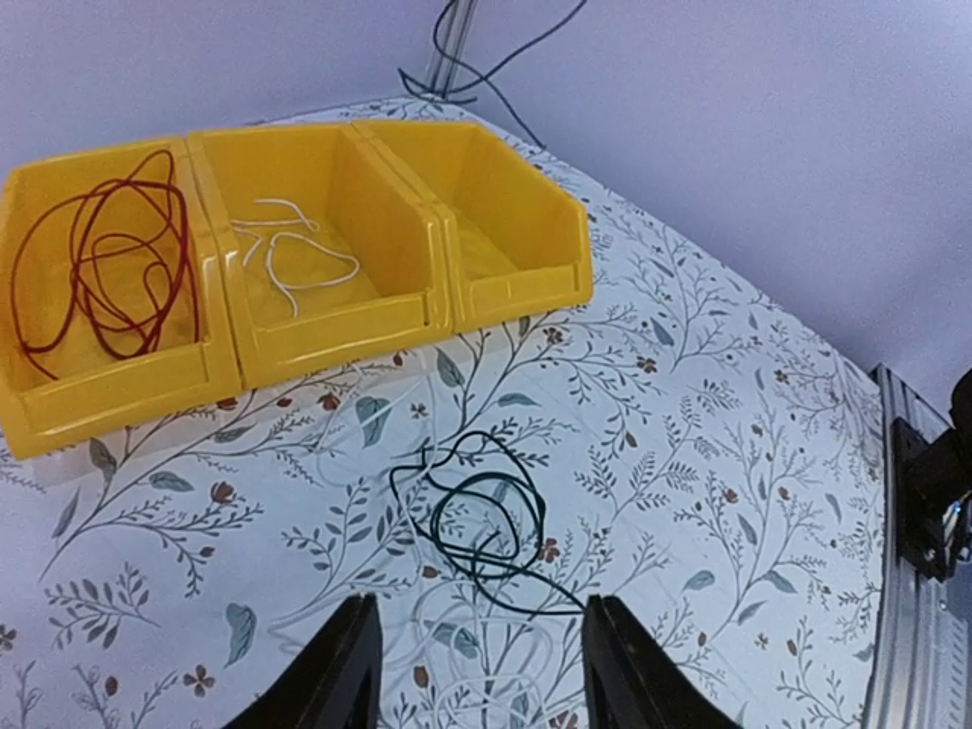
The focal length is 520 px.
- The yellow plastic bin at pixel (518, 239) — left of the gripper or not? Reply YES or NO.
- NO
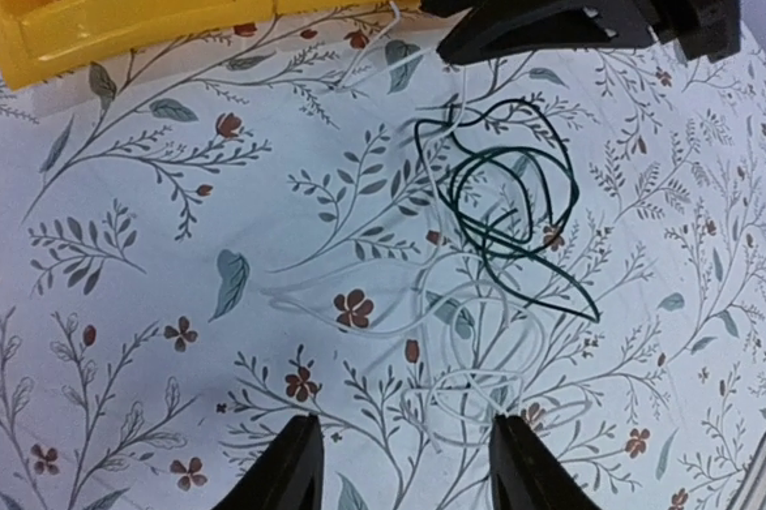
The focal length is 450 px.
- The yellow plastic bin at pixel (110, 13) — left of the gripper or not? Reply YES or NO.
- YES
